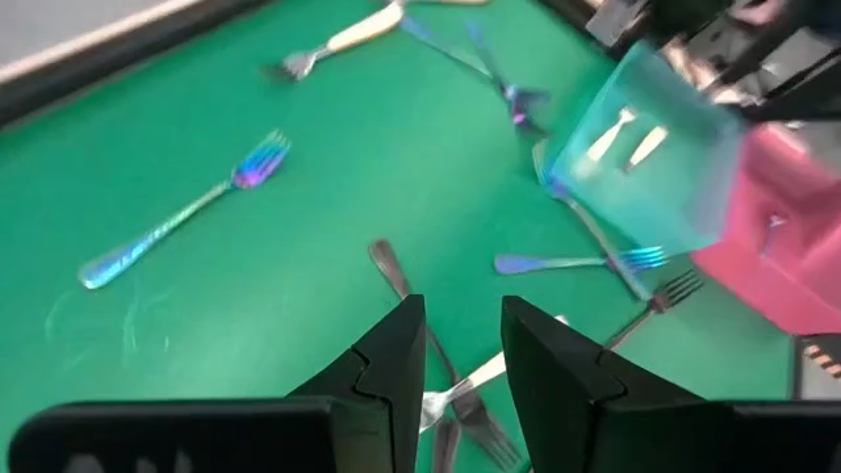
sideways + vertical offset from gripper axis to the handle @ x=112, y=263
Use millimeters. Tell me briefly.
Go 231 millimeters left and 61 millimeters down.

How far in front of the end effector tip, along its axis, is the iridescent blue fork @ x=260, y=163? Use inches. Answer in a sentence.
Counting only the direction the gripper points, the iridescent blue fork @ x=260, y=163 is ahead of the jaw tips by 10.6 inches.

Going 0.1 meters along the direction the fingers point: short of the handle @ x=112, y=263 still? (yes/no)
yes

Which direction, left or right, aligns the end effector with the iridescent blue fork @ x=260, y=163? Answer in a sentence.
In this image, the iridescent blue fork @ x=260, y=163 sits on the gripper's left.

